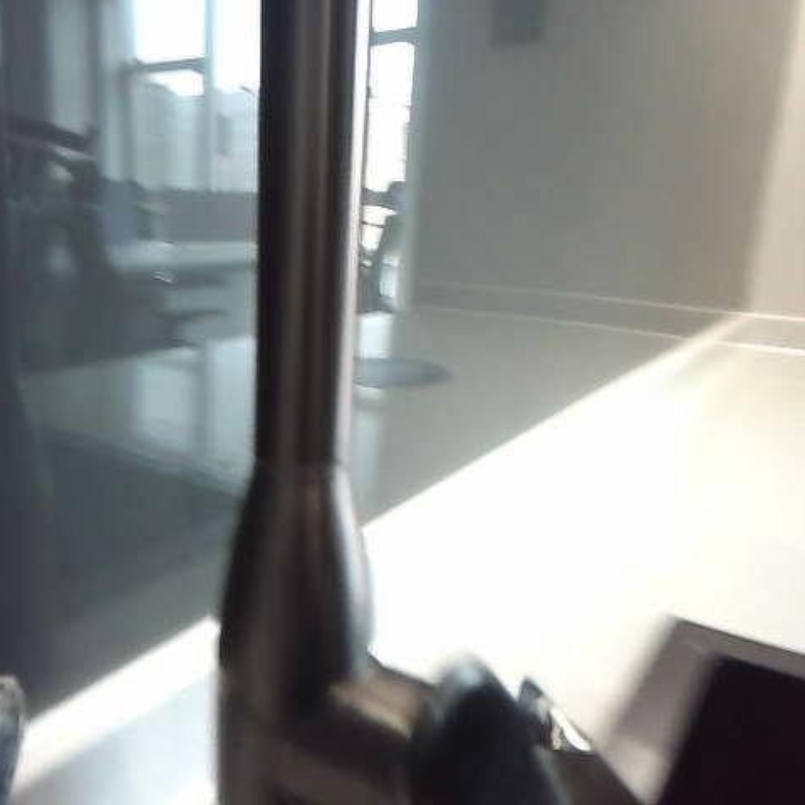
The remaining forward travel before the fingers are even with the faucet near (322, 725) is 2.1 in.
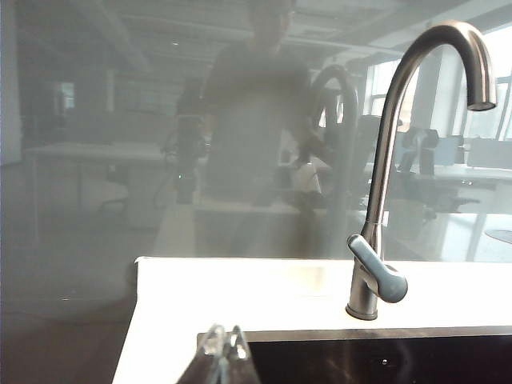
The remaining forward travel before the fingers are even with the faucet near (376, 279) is 11.6 in.
